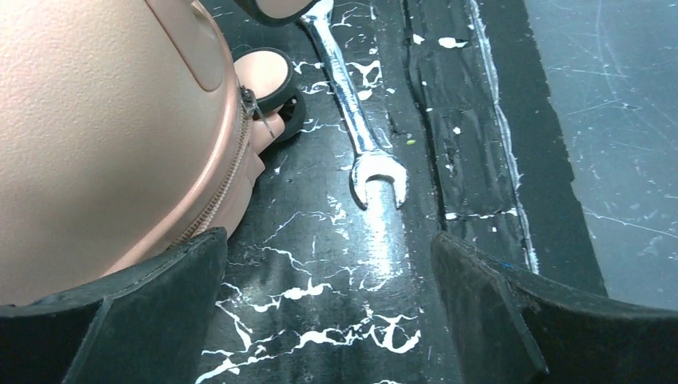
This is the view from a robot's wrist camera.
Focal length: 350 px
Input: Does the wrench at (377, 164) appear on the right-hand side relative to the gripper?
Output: Yes
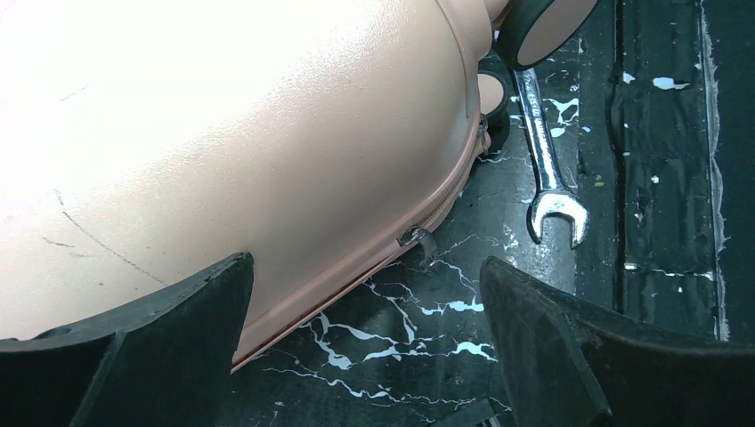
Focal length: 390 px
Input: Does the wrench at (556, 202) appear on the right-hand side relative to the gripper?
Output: Yes
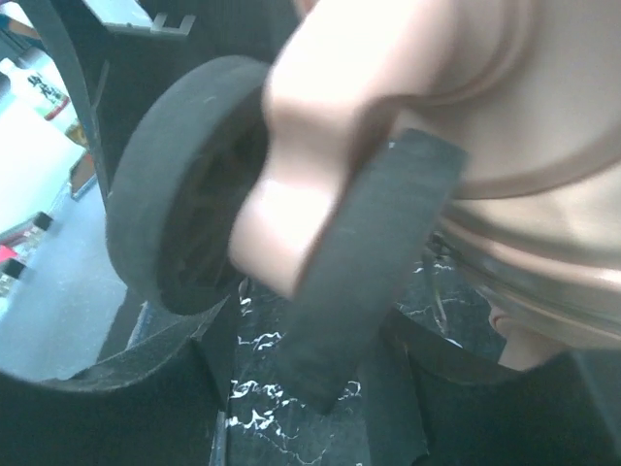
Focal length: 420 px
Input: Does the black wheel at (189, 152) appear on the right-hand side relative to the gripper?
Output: No
